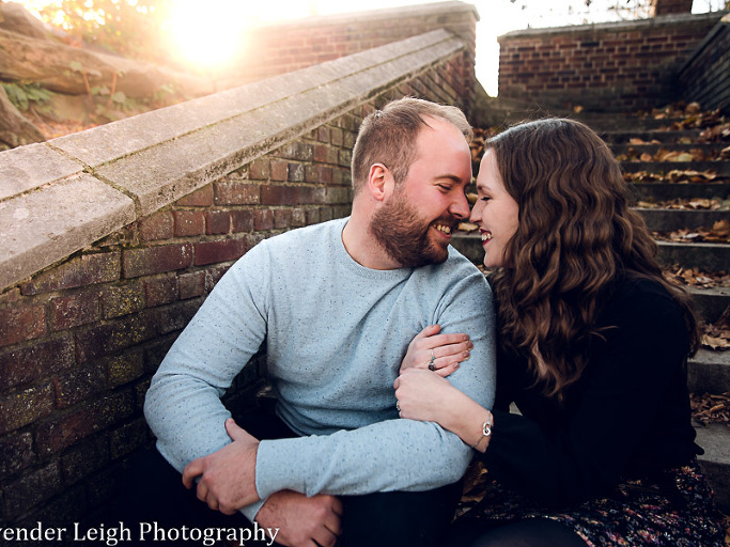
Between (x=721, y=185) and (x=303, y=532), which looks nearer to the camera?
(x=303, y=532)

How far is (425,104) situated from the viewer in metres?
1.95

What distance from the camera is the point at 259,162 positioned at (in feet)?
7.18

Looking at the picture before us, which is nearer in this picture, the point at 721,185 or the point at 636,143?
the point at 721,185

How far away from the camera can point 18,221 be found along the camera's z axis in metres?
1.33

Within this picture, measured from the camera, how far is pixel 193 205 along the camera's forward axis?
187 cm

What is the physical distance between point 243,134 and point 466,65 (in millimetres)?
4411

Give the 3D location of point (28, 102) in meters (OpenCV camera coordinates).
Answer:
(-2.36, -1.20, 3.43)

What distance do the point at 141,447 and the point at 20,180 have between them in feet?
3.25

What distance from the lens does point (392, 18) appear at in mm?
5932

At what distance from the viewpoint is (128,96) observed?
14.5 feet

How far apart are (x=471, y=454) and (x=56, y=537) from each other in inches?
50.4

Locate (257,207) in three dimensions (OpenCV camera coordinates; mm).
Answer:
(-495, -302, 2229)

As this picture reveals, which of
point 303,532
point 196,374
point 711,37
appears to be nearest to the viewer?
point 303,532

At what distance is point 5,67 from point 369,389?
348cm

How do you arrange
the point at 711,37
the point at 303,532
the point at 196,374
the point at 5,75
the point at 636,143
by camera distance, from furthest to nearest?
the point at 711,37, the point at 636,143, the point at 5,75, the point at 196,374, the point at 303,532

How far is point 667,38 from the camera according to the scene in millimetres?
6867

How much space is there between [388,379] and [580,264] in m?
0.75

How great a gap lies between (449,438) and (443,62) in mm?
4473

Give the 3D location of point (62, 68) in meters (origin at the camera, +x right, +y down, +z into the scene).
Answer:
(-2.28, -1.54, 3.68)

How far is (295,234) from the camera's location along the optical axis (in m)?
1.92

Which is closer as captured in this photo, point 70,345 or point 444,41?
point 70,345

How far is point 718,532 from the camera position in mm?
1324
